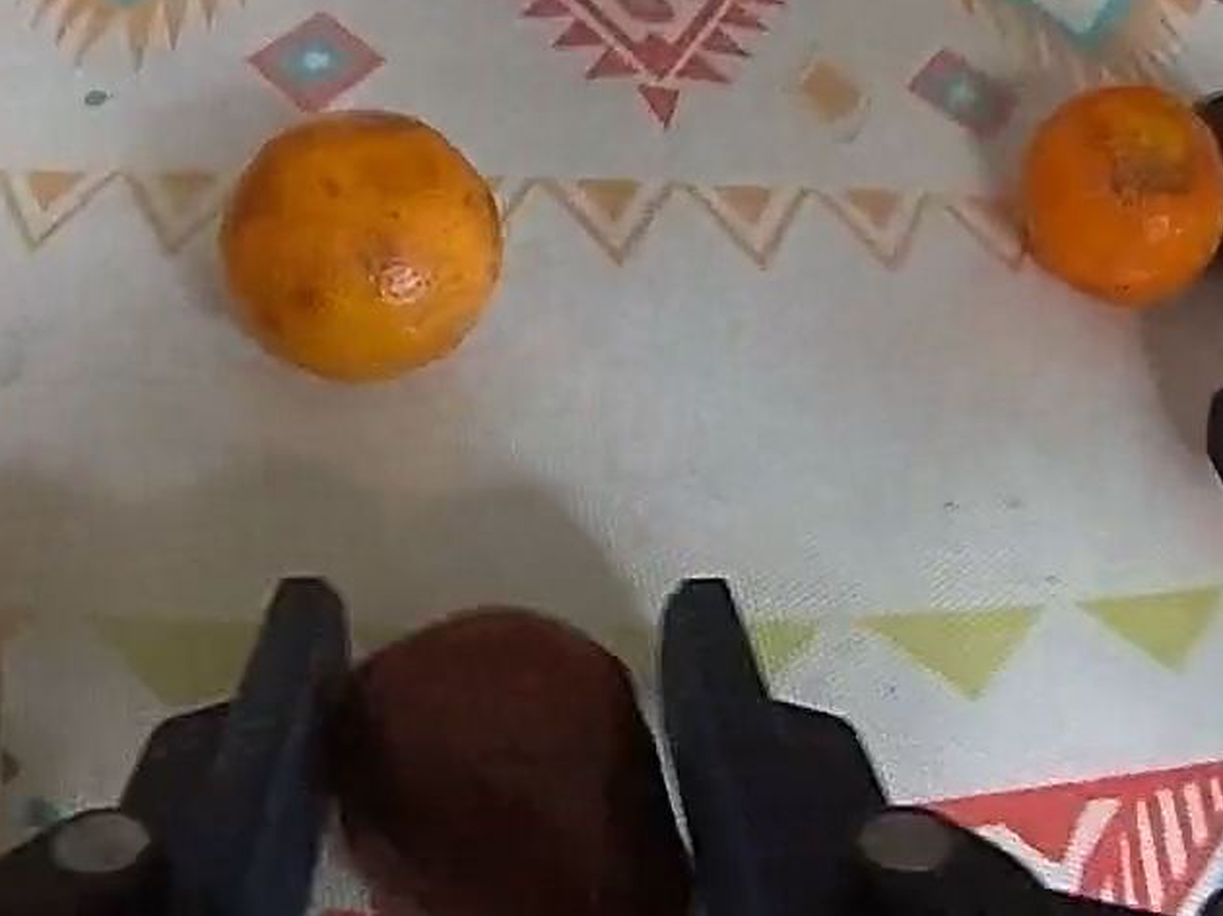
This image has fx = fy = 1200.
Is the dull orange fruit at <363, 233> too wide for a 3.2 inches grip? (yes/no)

No

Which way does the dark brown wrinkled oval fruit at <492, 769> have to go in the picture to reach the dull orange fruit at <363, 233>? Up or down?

Up

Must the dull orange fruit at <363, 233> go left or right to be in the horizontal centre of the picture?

Right

